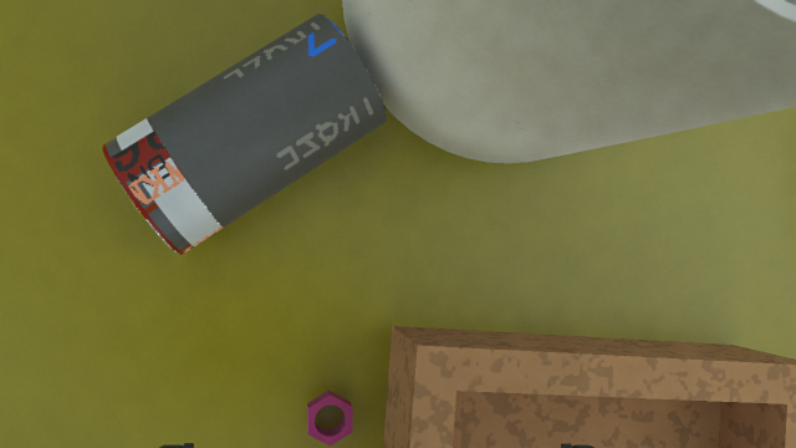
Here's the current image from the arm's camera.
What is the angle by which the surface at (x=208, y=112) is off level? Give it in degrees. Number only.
26
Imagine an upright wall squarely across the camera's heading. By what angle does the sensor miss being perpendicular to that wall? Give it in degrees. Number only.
10
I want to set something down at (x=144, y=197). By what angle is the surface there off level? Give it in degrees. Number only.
6
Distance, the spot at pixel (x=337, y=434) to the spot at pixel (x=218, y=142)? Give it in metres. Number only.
0.068
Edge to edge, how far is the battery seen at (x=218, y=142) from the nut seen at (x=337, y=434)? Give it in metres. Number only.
0.042
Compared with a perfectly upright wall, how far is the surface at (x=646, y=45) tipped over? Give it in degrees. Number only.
1
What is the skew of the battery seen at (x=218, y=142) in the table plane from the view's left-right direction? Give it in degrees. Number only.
34
